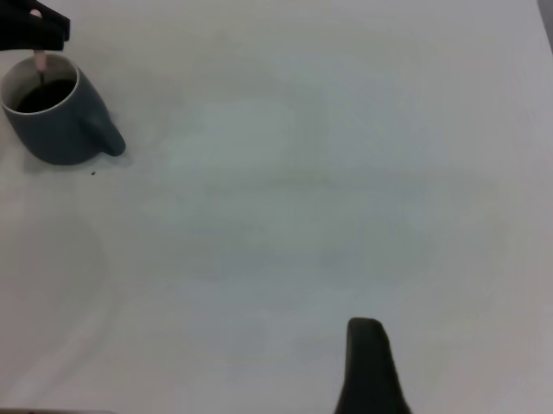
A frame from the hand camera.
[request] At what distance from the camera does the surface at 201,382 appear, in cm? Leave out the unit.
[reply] 41.5
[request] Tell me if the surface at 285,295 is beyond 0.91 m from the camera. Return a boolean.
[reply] false
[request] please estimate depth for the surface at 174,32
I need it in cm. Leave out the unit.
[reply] 60.2
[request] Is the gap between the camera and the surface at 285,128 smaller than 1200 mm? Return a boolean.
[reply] true
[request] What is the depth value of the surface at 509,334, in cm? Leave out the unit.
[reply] 42.8
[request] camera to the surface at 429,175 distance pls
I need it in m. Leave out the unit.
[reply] 0.502
